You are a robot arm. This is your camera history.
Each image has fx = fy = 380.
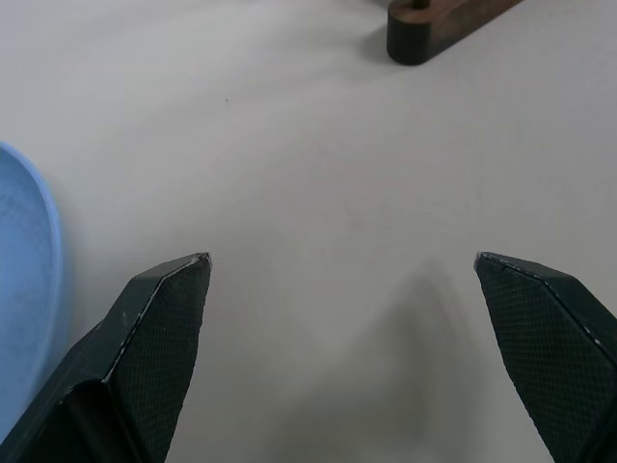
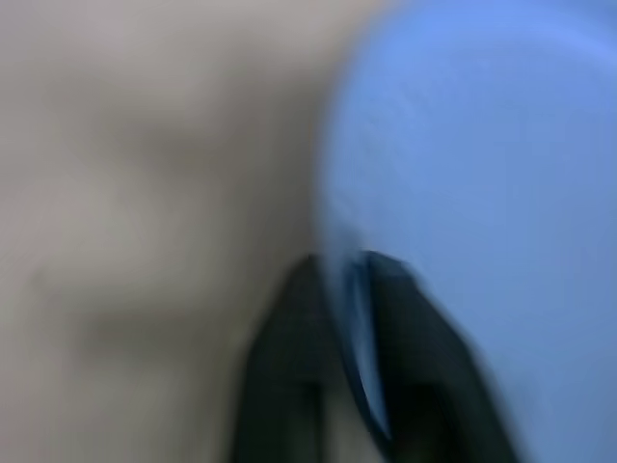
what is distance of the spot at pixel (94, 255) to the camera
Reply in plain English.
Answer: About 9.9 centimeters.
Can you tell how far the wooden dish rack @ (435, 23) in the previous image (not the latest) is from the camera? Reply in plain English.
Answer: The wooden dish rack @ (435, 23) in the previous image (not the latest) sits about 15.7 centimeters away.
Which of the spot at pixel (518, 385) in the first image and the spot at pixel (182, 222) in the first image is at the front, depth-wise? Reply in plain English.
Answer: The spot at pixel (518, 385) in the first image, I think.
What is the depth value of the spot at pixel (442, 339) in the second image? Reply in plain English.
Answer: 6.9 centimeters from the camera.
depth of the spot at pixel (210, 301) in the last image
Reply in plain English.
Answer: Maybe 10.2 centimeters.
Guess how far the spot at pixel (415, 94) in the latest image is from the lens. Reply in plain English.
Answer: About 12.4 centimeters from the camera.
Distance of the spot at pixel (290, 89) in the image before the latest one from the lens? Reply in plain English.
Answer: I'd say 17.1 centimeters.
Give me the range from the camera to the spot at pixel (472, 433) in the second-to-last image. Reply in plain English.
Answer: About 8.9 centimeters from the camera.
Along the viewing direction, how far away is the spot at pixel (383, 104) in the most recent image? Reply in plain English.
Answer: About 11.9 centimeters.
